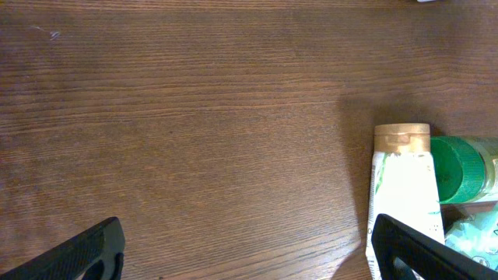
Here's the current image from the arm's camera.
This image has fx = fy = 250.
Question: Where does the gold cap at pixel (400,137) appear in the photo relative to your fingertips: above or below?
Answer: Above

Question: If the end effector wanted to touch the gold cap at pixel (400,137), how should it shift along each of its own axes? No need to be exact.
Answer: Right 142 mm, down 29 mm, forward 143 mm

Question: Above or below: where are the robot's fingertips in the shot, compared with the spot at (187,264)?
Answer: Above

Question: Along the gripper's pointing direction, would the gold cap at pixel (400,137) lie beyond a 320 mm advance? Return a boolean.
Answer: False

